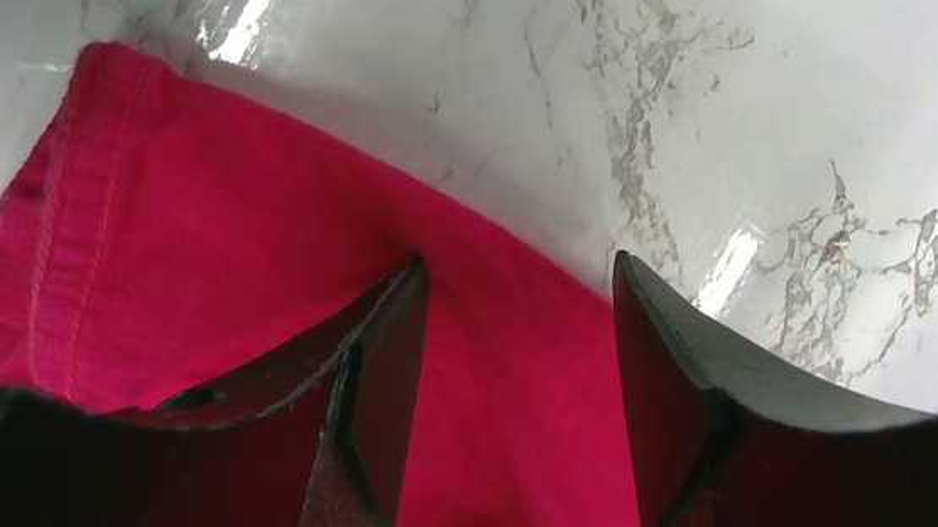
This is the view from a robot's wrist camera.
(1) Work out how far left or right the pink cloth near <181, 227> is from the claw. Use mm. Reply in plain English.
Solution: That's 68mm left.
